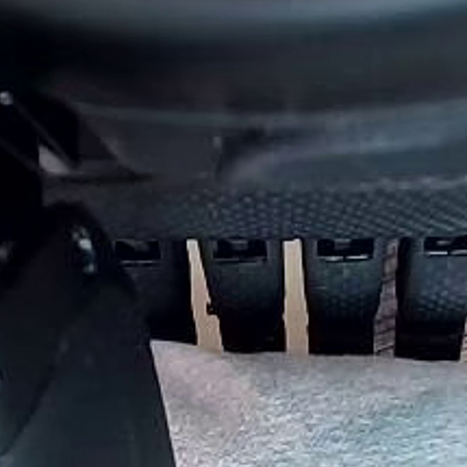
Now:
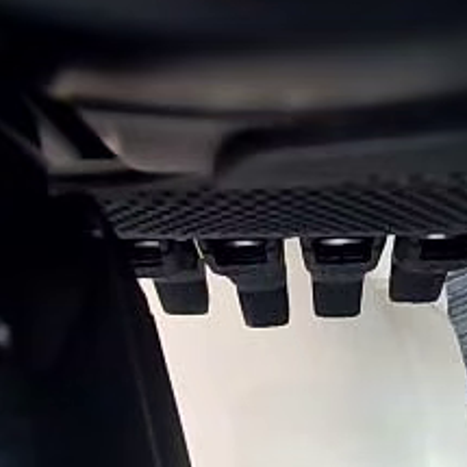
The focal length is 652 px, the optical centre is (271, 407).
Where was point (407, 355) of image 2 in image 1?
hidden
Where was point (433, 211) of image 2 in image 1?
on the gripper
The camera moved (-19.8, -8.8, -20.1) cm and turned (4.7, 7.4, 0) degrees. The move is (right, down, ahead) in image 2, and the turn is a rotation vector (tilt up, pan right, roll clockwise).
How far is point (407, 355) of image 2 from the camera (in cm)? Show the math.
Same point in image 1: hidden, so can't triangulate
Depth ≈ 42.8 cm
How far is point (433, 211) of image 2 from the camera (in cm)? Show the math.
Same point in image 1: it moves with the camera, so can't triangulate
Depth ≈ 7.8 cm
